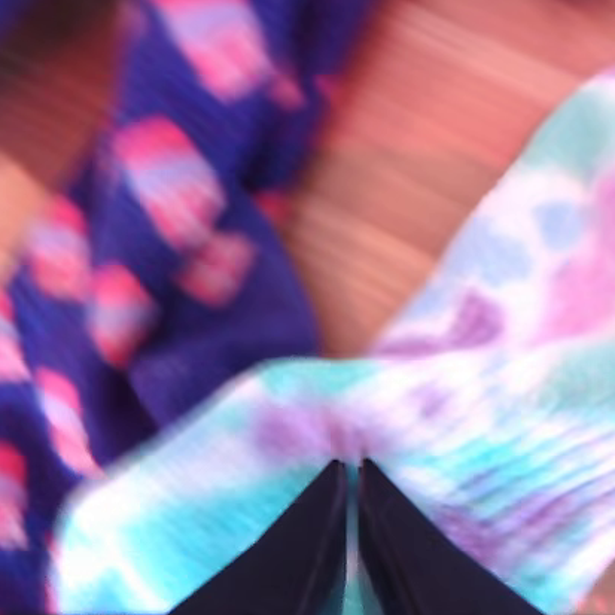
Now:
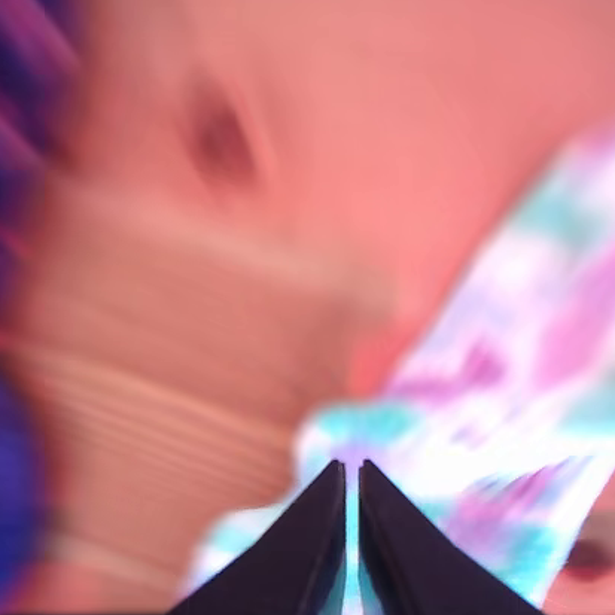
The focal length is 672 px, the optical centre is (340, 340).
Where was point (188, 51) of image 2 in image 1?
out of view
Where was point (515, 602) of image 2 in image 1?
on the gripper
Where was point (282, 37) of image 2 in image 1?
out of view
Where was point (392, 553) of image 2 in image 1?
on the gripper
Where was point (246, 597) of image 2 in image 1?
on the gripper
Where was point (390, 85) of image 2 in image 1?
out of view
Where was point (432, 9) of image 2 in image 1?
out of view
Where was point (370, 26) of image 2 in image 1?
out of view
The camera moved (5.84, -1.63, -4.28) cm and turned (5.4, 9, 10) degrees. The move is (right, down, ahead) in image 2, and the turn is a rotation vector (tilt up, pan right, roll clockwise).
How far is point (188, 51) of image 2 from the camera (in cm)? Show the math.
In image 1: out of view, so can't triangulate
Estimated depth: about 18.7 cm
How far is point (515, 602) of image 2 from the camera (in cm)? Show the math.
In image 1: it moves with the camera, so can't triangulate
Estimated depth: about 8.1 cm
